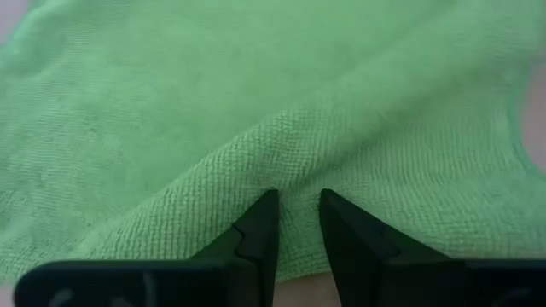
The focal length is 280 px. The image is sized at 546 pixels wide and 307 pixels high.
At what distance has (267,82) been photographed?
0.13m

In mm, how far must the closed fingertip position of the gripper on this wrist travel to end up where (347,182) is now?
21

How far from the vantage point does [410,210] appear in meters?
0.10

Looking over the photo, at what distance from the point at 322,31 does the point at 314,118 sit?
2.07 inches

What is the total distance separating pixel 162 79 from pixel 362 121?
9.9cm

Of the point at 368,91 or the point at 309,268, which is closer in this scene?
the point at 309,268

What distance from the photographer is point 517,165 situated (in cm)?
10.7

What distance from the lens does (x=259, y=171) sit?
0.11m

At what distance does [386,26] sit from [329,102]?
0.180 ft

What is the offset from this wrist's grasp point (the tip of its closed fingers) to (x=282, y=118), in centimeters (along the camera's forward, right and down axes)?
(0.7, -0.7, -3.5)

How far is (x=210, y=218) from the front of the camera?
0.10 metres

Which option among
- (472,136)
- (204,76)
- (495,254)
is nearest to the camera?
(495,254)

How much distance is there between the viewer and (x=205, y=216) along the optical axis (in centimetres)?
10.2

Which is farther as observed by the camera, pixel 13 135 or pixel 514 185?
pixel 13 135

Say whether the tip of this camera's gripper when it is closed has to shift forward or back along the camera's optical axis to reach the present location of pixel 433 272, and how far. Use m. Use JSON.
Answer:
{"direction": "back", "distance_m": 0.067}

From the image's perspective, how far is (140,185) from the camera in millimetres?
119

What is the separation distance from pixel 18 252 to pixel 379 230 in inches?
5.45

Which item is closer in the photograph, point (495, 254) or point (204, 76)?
point (495, 254)

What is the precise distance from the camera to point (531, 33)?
0.402 feet

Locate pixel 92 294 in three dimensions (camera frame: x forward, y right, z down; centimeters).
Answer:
(3.6, -2.4, 1.8)

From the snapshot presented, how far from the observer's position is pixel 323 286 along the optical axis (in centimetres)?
9.8

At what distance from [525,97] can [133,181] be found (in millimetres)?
172

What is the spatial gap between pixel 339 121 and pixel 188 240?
7.5 cm

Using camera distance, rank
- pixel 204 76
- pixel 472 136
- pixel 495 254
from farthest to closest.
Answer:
pixel 204 76 → pixel 472 136 → pixel 495 254

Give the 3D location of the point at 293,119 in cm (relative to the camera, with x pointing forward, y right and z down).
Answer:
(11.6, 0.8, -1.5)

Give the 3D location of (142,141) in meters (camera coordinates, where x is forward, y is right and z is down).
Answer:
(0.126, -0.061, -0.007)

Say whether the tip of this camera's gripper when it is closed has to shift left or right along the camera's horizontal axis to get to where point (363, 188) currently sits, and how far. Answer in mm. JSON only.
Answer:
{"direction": "right", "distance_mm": 25}
